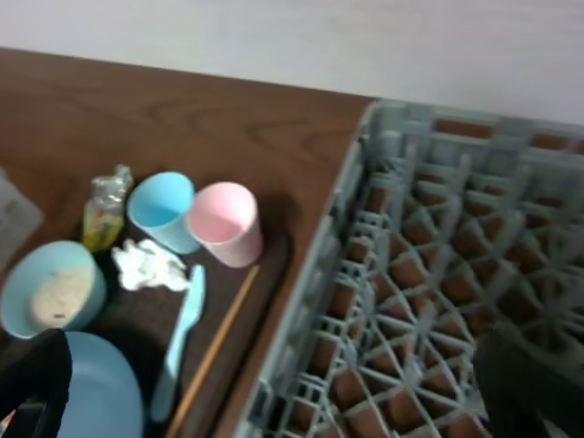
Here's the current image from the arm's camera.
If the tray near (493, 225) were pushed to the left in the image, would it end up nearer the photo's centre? yes
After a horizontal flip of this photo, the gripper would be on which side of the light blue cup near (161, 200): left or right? left
